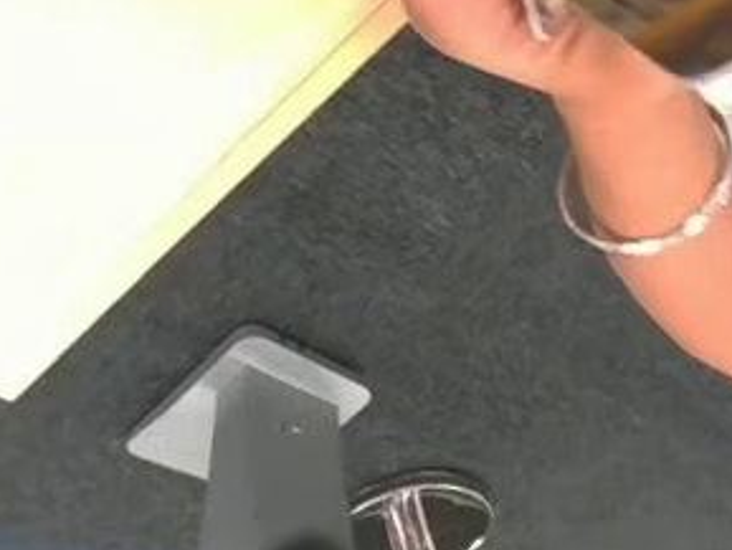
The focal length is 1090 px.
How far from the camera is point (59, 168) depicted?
56.2cm

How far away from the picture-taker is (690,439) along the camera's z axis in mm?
2327

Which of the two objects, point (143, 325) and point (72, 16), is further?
point (143, 325)

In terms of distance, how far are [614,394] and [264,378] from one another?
742mm

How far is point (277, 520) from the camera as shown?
160.6 centimetres

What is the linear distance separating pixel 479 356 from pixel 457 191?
38.4 cm

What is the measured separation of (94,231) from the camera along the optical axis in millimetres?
593

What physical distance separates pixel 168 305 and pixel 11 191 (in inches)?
46.39

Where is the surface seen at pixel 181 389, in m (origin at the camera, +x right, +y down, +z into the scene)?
(-0.300, 0.191, 1.830)

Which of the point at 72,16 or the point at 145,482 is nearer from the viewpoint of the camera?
the point at 72,16

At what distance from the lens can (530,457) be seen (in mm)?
2229

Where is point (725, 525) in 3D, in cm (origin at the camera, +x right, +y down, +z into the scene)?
(90.6, 62.8, 261.9)

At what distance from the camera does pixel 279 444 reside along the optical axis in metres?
1.742

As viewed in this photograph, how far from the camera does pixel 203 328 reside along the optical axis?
1782 mm

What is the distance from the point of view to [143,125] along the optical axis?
21.96 inches

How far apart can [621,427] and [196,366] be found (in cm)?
92.7

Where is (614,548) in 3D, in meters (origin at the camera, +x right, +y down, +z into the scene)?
(0.602, 0.660, 2.542)

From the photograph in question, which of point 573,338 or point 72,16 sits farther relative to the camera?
point 573,338

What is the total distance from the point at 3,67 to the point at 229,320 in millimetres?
1276

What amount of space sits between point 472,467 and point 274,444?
1.987 ft

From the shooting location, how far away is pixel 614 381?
6.993 ft
